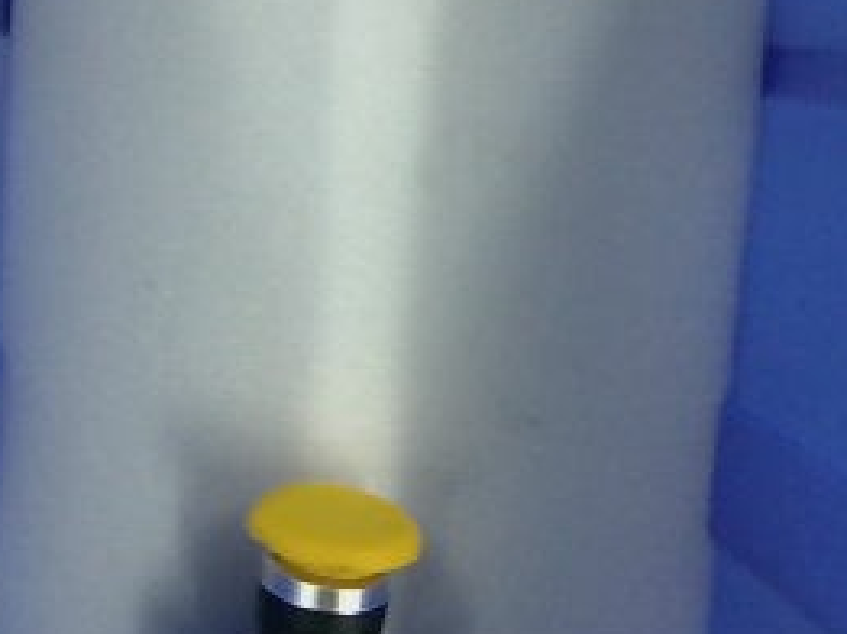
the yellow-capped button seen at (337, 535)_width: 0.038 meters
